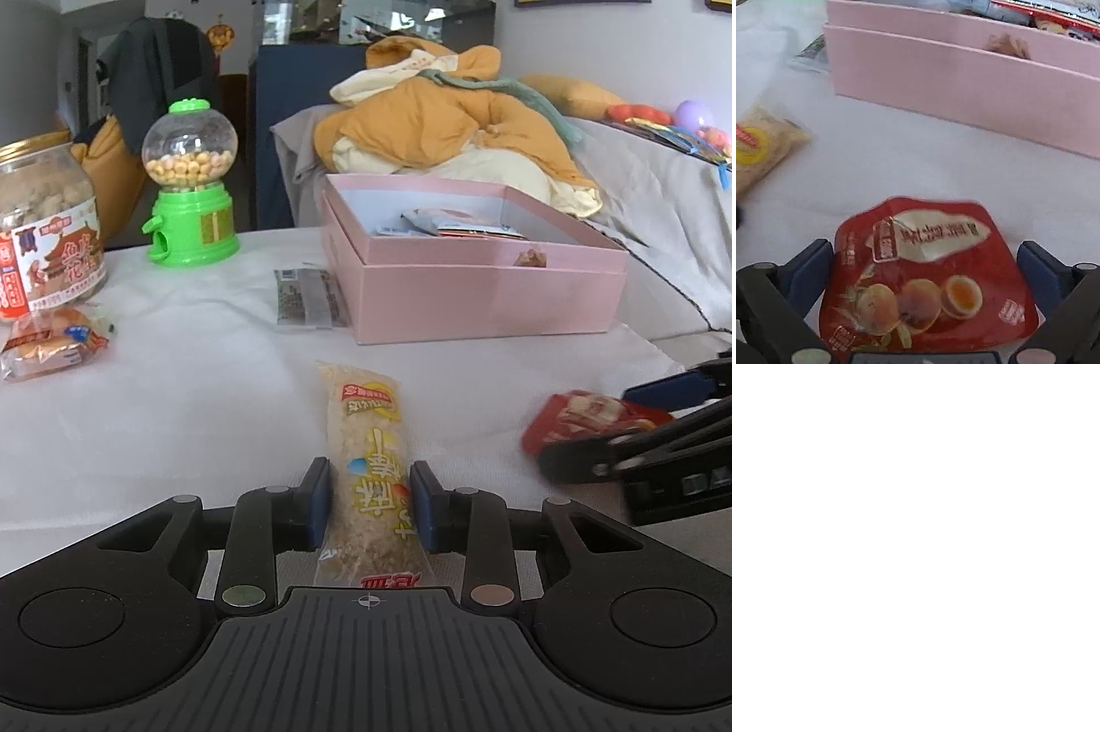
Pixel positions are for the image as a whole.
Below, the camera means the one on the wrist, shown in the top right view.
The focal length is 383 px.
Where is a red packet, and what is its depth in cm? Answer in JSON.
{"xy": [924, 272], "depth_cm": 11.4}
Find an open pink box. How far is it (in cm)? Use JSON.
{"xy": [970, 88], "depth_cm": 20.5}
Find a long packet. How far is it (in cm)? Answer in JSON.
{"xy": [740, 159], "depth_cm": 17.6}
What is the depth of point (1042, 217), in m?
0.177
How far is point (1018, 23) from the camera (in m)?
0.259
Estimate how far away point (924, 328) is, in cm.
10.5
